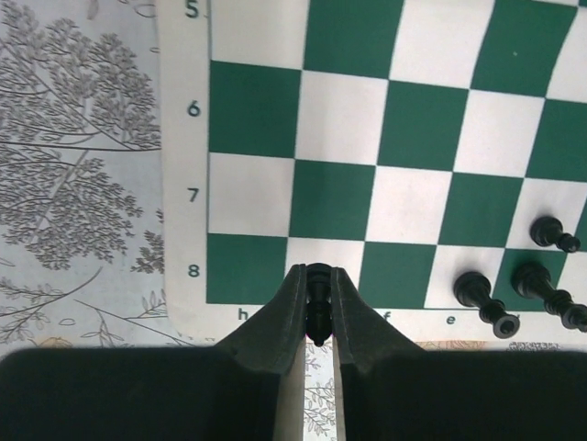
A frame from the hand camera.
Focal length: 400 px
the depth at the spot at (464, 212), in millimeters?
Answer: I'd estimate 186 millimeters.
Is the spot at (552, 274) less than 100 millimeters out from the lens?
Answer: no
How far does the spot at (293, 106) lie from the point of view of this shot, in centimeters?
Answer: Its depth is about 16.8 centimeters.
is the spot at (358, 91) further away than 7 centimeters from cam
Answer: yes
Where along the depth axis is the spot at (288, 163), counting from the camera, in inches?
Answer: Approximately 6.9 inches.
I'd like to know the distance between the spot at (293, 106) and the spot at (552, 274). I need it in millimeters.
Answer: Straight line: 162 millimeters.
